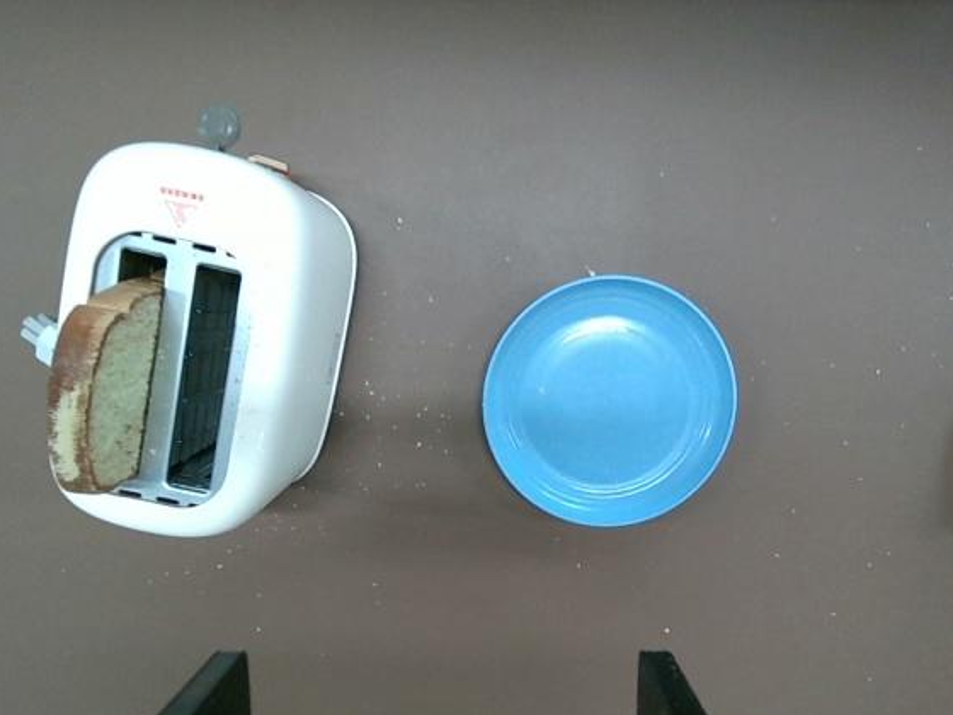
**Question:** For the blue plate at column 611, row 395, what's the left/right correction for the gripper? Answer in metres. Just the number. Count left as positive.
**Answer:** -0.109

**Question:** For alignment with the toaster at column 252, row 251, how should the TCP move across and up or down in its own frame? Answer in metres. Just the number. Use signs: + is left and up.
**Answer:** [0.117, 0.134]

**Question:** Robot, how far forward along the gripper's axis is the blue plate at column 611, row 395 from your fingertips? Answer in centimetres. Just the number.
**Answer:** 37.2

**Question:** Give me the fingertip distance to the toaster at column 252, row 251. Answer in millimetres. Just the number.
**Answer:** 271

